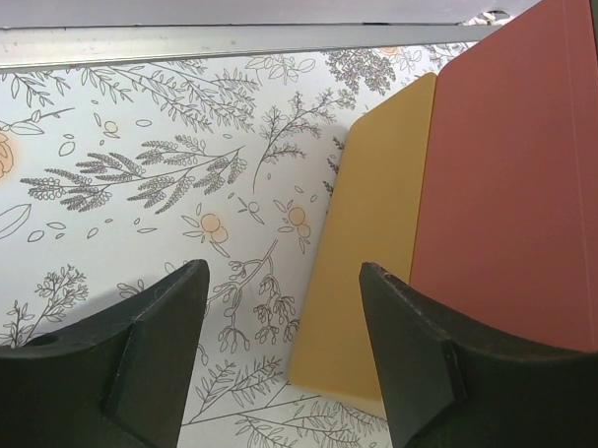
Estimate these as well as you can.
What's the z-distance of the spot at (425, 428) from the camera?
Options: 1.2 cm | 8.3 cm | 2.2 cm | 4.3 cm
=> 8.3 cm
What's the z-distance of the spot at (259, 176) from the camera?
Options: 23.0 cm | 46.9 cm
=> 23.0 cm
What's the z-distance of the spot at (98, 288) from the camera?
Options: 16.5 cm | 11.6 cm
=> 16.5 cm
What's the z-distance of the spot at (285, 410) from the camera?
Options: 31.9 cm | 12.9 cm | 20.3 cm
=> 20.3 cm
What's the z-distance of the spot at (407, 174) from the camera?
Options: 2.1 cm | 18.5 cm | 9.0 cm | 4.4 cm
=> 18.5 cm
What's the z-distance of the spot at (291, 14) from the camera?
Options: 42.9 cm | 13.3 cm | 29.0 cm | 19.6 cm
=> 29.0 cm
